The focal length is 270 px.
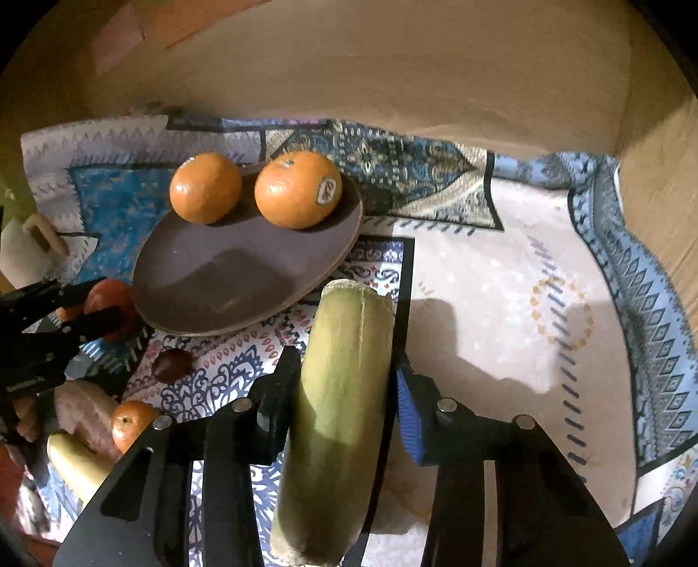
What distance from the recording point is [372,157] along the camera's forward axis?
244 mm

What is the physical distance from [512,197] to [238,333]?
10.17 inches

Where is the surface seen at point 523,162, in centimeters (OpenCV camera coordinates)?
(16.1, -11.2, 17.8)

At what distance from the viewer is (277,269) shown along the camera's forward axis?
175 mm

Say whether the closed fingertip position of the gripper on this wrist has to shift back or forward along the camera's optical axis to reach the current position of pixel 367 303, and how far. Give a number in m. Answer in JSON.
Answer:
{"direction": "back", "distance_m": 0.024}

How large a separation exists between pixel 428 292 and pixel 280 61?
26.5 cm

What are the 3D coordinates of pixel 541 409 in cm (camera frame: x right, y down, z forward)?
(10.2, 6.1, 10.0)

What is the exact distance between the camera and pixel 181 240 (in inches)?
8.34

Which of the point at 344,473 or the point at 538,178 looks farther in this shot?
the point at 538,178

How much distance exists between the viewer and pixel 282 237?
195 millimetres

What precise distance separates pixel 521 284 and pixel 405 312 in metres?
0.082

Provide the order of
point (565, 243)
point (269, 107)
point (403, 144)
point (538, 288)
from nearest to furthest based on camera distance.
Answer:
point (538, 288)
point (565, 243)
point (403, 144)
point (269, 107)

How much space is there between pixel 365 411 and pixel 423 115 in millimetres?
259

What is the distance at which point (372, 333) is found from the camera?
100mm

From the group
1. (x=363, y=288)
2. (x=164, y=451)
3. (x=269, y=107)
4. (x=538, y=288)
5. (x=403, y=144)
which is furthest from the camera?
(x=269, y=107)

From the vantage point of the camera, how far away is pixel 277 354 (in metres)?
0.140

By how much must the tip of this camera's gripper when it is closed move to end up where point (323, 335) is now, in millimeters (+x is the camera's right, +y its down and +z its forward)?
(-8, -20, -30)

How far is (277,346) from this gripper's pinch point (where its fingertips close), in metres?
0.039

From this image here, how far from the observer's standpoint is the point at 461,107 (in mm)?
195

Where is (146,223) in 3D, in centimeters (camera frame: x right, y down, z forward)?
(-22.6, -7.6, 24.5)

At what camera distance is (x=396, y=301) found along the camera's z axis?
15.5 cm

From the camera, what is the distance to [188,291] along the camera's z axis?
0.173 m

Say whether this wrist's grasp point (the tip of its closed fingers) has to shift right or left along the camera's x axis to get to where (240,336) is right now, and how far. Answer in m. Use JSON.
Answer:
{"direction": "left", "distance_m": 0.062}

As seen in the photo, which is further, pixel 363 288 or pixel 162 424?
pixel 363 288

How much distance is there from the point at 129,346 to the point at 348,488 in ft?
0.621
